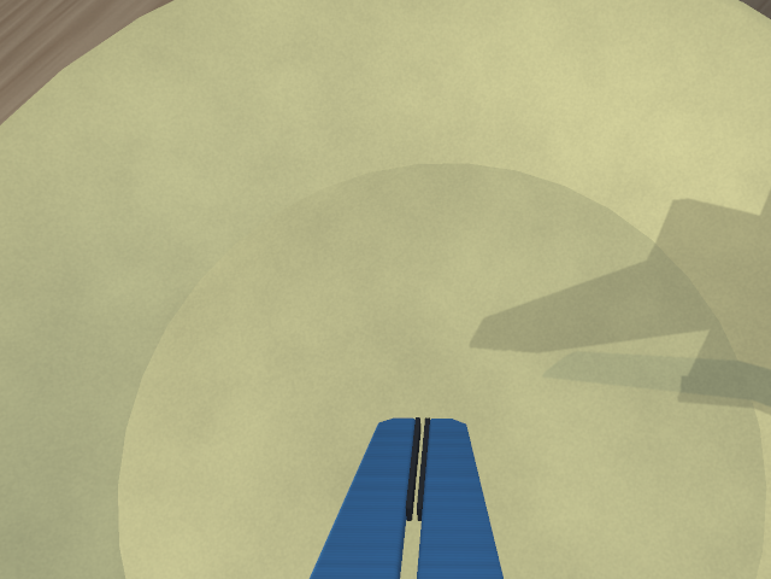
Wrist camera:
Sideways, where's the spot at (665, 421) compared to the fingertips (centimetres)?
right: 5.5 cm
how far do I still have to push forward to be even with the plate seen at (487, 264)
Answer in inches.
about 1.6 in
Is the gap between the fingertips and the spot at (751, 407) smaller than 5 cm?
no
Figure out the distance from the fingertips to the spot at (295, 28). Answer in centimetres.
about 10.5 cm
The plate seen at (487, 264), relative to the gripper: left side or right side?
right
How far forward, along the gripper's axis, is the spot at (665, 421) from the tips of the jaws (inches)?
about 0.4 in
